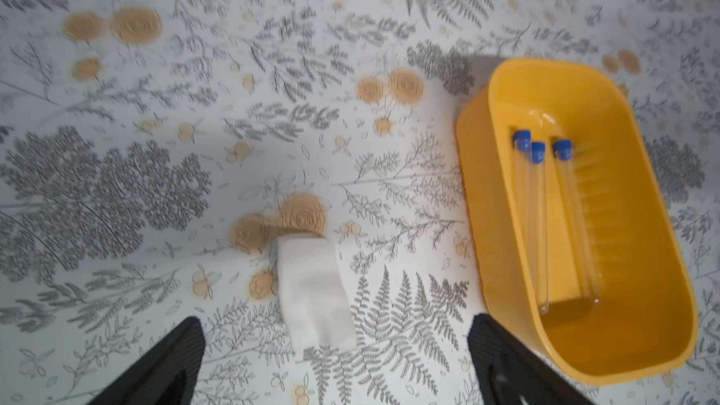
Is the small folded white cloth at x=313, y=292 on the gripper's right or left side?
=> left
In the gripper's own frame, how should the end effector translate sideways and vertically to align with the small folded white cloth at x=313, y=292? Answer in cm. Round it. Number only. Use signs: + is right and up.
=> (-2, -9)
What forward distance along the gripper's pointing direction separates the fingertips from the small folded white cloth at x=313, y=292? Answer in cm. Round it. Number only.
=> 9
